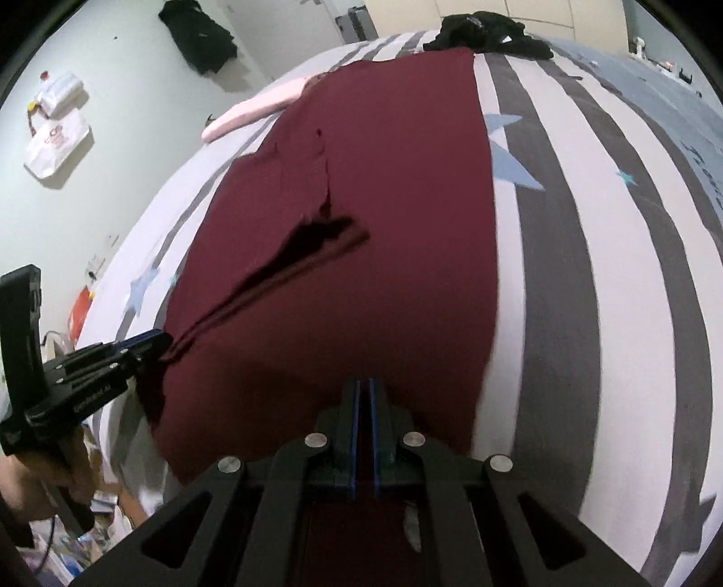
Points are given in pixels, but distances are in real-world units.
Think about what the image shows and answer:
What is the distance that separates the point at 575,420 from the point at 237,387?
0.528 feet

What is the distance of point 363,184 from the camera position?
0.184m

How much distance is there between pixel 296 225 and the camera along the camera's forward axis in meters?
0.168

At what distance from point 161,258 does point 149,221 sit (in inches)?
8.43

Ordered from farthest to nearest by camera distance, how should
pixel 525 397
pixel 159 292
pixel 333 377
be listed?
pixel 159 292
pixel 333 377
pixel 525 397

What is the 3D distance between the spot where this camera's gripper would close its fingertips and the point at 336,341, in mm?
26

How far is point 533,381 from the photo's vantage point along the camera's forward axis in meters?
0.097

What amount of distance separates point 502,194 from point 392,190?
2.81 inches

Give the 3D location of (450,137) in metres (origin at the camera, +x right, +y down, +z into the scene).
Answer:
(0.069, -0.139, 0.185)

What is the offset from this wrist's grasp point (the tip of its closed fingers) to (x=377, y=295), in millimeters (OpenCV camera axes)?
(6, -44, 8)

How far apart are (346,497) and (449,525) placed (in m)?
0.030

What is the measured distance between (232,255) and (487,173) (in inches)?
7.35

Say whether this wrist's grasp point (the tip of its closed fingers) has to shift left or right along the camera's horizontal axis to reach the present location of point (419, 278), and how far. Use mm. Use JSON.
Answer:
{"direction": "right", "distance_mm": 26}

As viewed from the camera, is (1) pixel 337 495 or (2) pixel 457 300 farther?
(2) pixel 457 300

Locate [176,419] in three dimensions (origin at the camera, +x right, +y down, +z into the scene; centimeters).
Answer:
(-11.5, 6.7, 13.3)

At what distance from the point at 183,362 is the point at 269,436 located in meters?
0.086

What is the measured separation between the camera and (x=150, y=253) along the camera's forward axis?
0.963 ft

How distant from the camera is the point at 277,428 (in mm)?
118

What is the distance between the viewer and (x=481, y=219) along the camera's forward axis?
141mm

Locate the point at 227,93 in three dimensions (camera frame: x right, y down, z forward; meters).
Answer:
(-1.092, -1.735, 1.518)

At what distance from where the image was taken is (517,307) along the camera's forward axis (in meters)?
0.113

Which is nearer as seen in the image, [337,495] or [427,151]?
[337,495]

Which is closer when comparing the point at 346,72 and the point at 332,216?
the point at 332,216

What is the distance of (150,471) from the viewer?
0.431ft

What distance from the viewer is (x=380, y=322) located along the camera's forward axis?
130mm

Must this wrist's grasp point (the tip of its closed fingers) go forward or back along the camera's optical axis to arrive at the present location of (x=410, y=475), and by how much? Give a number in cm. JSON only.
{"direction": "back", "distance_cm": 6.4}

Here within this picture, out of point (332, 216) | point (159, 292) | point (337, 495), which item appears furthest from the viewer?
point (159, 292)
